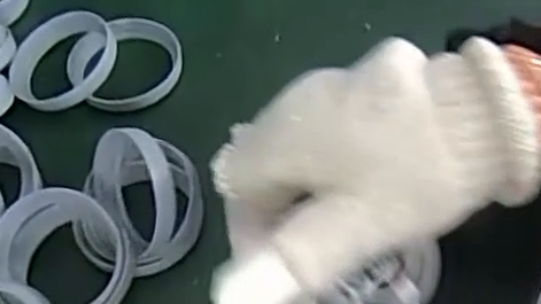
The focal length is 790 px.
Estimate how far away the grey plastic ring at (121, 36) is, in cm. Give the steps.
Edges: (67, 64), (183, 64)
Physical span ≈ 6.3 cm
Span in the image = 183 - 67 = 116 px
Distance = focal length × physical span / span in the image = 790 × 6.3 / 116 = 42.9 cm
